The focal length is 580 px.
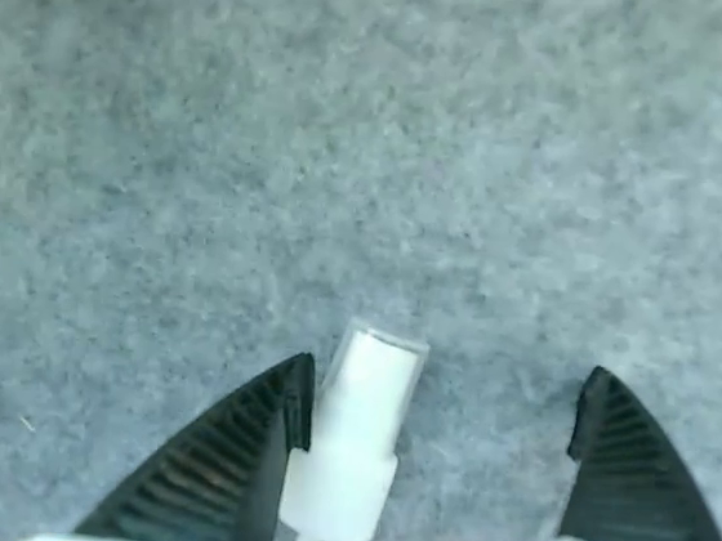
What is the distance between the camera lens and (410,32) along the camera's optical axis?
4.87 inches

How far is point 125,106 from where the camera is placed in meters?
0.14

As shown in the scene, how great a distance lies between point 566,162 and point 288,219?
0.06 meters

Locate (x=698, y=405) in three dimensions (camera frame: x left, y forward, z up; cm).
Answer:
(-6.5, 11.3, -2.6)

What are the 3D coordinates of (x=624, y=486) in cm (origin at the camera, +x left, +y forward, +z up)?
(-4.1, 9.2, -3.4)

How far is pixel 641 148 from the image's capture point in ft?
0.38

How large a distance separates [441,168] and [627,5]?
47 millimetres

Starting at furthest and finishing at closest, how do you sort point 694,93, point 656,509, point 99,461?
1. point 99,461
2. point 694,93
3. point 656,509

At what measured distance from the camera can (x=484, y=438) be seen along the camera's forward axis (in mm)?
122

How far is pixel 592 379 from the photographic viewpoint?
0.11 meters

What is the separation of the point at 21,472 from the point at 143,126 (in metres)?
0.09

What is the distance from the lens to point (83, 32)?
0.463 feet

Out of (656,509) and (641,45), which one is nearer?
(656,509)

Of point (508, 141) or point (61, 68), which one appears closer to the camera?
point (508, 141)

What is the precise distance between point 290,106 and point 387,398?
0.07 m

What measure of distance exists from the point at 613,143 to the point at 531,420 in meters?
0.06

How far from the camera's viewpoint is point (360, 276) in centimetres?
12.7

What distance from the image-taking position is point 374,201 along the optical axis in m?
0.13

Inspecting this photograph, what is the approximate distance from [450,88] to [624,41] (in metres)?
0.03

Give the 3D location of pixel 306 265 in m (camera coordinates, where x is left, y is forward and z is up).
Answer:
(0.012, 0.130, 0.001)

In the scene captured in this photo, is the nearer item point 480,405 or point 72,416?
point 480,405

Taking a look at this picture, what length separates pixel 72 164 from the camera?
0.14 m

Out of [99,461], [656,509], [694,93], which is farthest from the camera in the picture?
[99,461]
